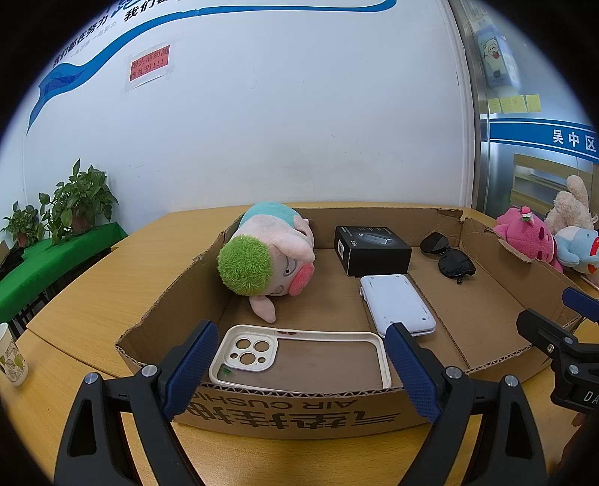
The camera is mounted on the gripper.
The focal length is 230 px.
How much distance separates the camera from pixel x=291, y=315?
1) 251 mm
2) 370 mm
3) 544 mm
1)
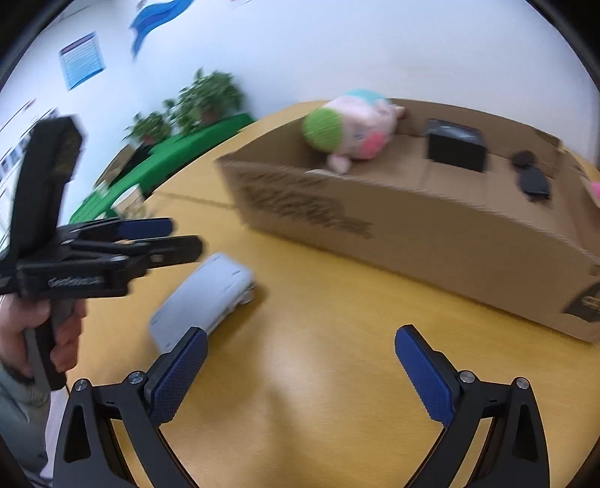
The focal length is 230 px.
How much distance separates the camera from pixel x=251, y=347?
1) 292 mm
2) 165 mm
2)
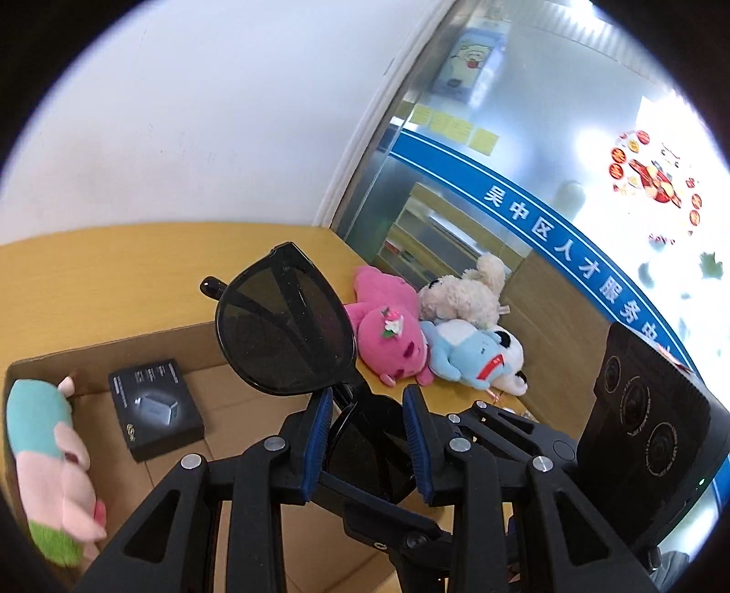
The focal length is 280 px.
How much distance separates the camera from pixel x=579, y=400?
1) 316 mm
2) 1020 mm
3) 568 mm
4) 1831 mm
3)
